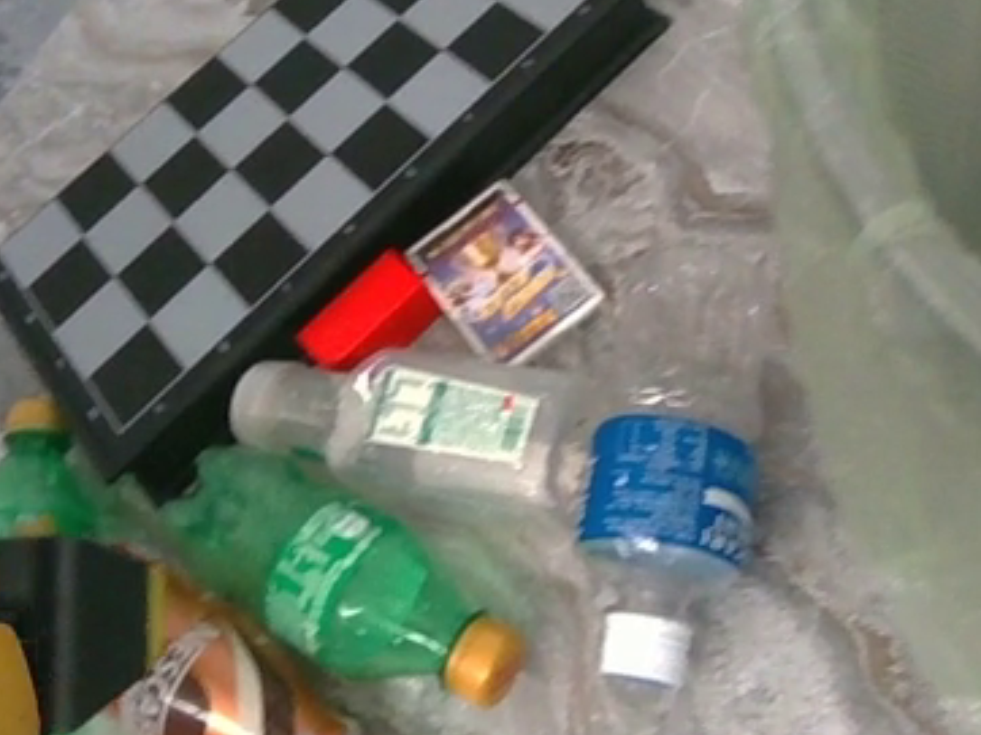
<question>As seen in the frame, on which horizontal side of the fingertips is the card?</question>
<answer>Left.</answer>
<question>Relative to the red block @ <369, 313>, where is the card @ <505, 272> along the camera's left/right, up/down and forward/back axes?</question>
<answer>Right by 0.062 meters, then up by 0.019 meters, then forward by 0.002 meters.</answer>
